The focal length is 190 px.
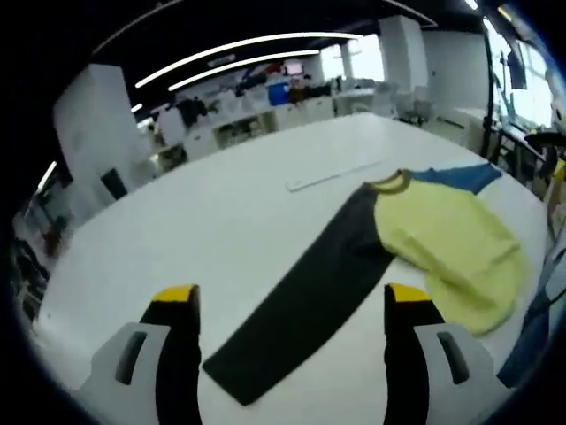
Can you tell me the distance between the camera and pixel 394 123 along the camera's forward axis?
0.808 metres

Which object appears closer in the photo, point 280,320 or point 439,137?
point 280,320

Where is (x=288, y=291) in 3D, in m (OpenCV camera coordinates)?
(-0.002, 0.121, 0.252)

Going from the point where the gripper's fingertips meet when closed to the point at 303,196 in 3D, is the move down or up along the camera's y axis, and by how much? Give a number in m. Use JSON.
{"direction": "up", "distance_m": 0.076}

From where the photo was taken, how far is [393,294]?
87 mm

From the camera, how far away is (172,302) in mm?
73

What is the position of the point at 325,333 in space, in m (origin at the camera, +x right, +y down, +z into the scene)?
(0.043, 0.156, 0.193)

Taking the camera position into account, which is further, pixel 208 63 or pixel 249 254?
pixel 208 63

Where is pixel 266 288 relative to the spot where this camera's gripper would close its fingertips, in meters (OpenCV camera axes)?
(-0.033, 0.071, 0.139)

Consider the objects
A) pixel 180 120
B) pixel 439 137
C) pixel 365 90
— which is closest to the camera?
pixel 439 137

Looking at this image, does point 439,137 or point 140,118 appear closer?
point 439,137

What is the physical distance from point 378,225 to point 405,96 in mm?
3503

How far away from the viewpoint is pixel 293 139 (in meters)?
0.805

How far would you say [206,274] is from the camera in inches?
11.90

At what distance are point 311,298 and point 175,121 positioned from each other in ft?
7.728

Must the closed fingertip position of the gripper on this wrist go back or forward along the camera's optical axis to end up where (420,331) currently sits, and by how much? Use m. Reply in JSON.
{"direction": "back", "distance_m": 0.071}

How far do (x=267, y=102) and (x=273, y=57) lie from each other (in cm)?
396.2

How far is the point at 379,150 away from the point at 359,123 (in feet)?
1.285

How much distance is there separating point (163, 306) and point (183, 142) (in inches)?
90.81

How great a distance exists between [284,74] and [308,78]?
2.374ft

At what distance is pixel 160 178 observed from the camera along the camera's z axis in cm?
83.3

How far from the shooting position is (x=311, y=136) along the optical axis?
78.7cm

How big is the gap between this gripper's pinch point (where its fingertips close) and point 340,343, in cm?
14.1

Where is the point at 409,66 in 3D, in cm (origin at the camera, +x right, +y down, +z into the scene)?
(237.3, -280.1, 238.0)

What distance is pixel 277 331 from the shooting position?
20.5cm

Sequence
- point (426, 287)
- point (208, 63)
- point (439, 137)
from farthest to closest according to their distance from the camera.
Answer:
1. point (208, 63)
2. point (439, 137)
3. point (426, 287)

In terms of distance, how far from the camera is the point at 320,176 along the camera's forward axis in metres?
0.493
